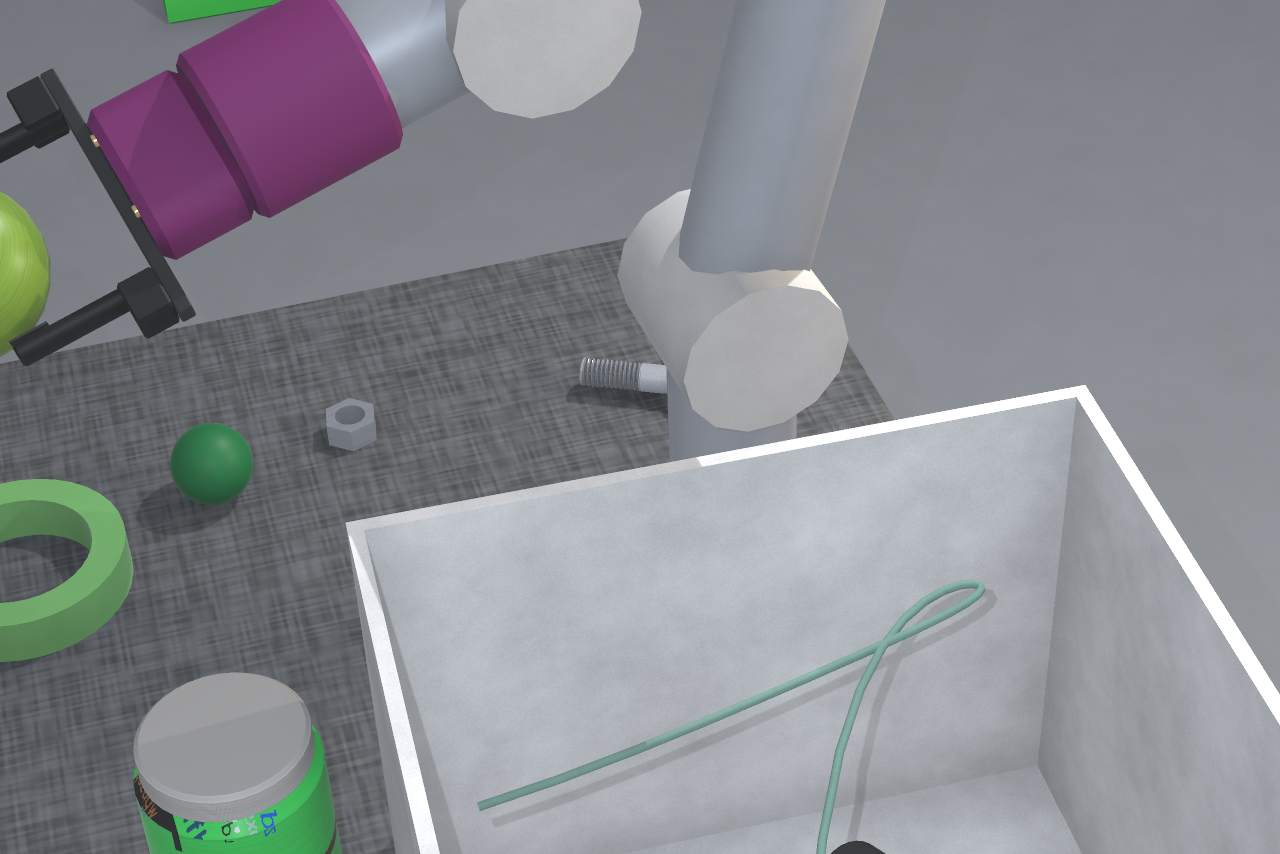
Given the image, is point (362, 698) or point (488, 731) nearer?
point (488, 731)

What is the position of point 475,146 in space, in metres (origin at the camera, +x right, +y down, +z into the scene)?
(-0.185, -0.315, 2.694)

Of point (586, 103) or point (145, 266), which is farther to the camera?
point (586, 103)

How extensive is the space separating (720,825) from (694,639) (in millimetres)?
119

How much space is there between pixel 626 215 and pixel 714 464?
166.5 centimetres

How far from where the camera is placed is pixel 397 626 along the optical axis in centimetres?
94.6

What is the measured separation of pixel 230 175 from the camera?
0.91 m

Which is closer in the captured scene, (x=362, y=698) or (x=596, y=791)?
(x=596, y=791)

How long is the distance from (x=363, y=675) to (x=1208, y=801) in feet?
1.43

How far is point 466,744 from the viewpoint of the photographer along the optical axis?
1.00 metres

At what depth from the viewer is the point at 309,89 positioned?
2.966ft

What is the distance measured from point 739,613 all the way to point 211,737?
8.62 inches

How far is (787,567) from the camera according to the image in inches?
38.51

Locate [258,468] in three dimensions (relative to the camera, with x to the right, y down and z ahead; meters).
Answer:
(-0.204, 0.022, 1.281)

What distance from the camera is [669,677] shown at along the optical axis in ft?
3.29

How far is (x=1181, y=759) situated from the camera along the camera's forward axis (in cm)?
91.6

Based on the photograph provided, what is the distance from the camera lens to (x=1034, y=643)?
104.4 cm
